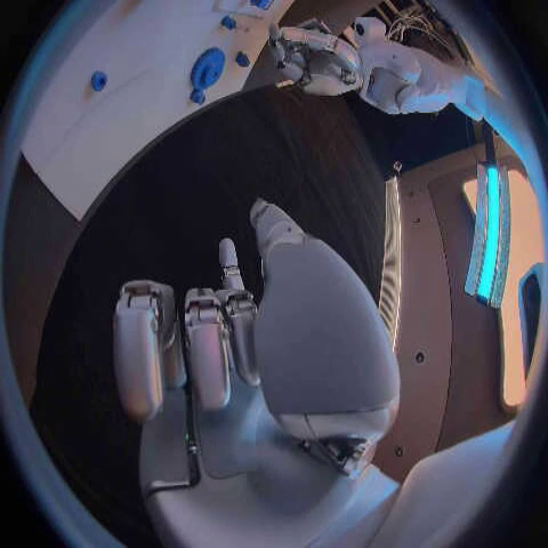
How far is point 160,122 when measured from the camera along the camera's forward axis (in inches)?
6.23

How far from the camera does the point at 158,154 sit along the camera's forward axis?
0.194 metres

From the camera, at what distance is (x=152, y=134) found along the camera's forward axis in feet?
0.526
